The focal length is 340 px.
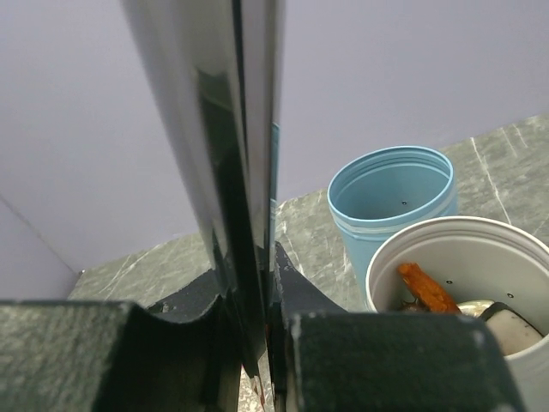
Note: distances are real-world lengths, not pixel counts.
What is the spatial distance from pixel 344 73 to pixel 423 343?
519 mm

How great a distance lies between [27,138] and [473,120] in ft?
2.400

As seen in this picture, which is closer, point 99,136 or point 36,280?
point 99,136

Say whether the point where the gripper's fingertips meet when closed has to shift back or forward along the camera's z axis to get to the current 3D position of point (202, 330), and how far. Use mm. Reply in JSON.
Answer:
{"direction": "back", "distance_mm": 92}

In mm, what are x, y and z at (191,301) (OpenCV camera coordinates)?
(-20, 22, 81)

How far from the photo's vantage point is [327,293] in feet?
1.358

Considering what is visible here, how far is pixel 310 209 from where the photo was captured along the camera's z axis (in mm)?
563

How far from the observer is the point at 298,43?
0.473 m

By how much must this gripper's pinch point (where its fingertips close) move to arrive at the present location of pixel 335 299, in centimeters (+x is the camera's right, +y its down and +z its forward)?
(8.1, 9.2, 25.2)

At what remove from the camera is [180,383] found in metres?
0.055

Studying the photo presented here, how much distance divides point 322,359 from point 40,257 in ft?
2.552

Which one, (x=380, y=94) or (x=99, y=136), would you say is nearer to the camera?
(x=380, y=94)

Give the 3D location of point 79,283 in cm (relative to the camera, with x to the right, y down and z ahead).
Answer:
(-38.6, 15.0, 66.2)

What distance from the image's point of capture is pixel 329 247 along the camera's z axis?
47.4 centimetres

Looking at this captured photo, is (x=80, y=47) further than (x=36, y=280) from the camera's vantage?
No

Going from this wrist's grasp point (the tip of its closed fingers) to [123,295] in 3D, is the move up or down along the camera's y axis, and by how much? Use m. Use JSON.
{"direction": "down", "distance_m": 0.132}

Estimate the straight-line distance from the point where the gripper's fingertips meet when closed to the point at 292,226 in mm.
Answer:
396

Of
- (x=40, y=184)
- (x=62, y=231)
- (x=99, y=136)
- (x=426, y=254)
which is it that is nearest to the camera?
(x=426, y=254)

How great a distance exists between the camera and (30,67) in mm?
490

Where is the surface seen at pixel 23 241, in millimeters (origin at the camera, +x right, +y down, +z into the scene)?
(-474, 63, 630)

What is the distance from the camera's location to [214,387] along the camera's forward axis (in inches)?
2.72

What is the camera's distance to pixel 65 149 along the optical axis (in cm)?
56.5

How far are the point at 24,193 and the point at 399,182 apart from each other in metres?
0.647

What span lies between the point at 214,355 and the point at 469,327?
50mm

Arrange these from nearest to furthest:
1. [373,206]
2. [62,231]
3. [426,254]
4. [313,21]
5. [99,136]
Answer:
[426,254]
[373,206]
[313,21]
[99,136]
[62,231]

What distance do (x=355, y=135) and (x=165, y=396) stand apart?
0.543 m

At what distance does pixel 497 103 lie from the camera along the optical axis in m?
0.518
